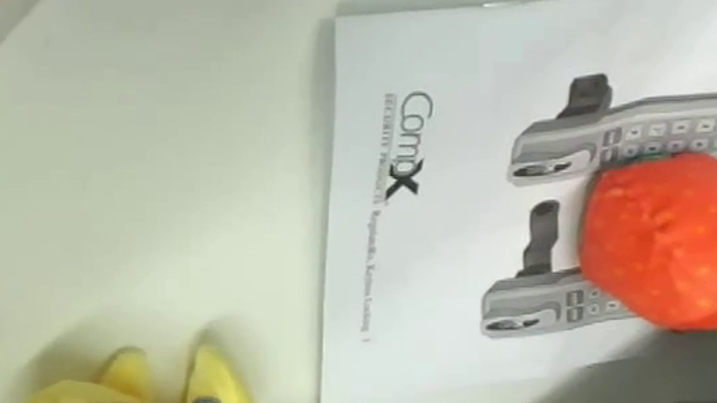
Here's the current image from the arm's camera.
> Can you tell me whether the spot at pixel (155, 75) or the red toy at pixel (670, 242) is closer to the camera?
the spot at pixel (155, 75)
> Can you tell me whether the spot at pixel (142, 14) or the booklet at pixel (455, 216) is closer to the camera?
the spot at pixel (142, 14)
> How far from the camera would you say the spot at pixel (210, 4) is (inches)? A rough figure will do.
10 in
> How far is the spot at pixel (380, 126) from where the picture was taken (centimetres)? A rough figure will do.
28 cm
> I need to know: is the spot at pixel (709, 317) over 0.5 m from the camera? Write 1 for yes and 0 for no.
0
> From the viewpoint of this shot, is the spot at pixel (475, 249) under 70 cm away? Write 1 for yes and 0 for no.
1
